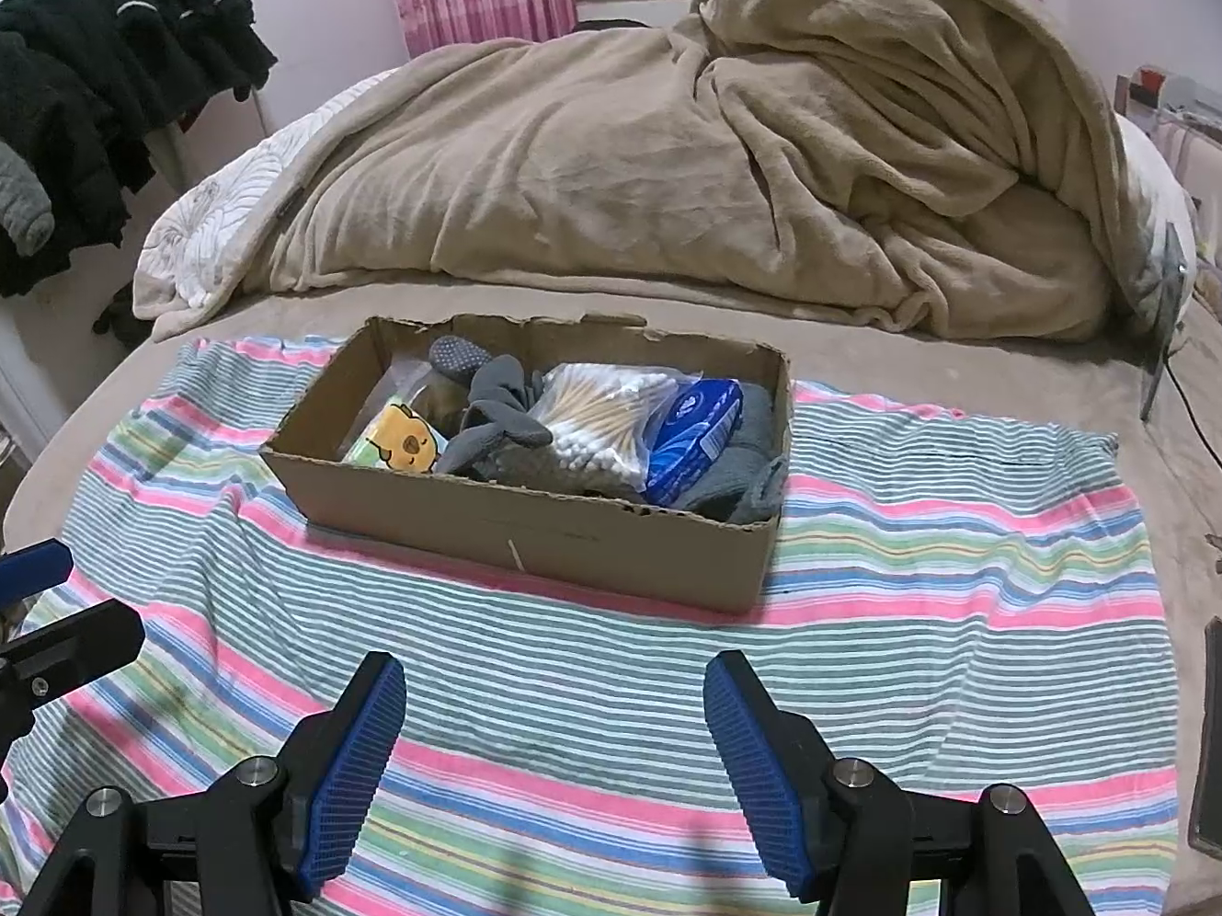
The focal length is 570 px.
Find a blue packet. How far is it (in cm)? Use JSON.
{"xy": [702, 416], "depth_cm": 24.6}
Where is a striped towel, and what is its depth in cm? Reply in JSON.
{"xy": [554, 914], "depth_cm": 18.6}
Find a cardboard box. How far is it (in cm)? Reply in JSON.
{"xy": [616, 544], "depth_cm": 23.0}
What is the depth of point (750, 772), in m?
0.088
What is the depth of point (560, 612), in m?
0.259
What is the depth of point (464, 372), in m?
0.308
